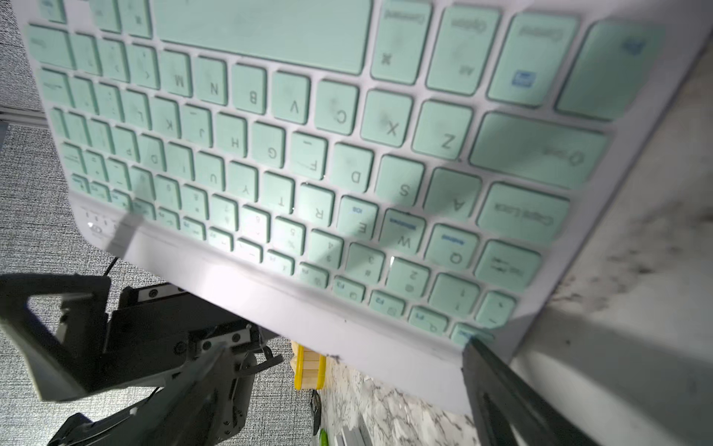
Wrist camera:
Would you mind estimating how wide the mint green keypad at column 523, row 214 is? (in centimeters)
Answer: 1.4 cm.
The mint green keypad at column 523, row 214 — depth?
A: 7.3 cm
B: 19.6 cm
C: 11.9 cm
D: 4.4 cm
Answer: A
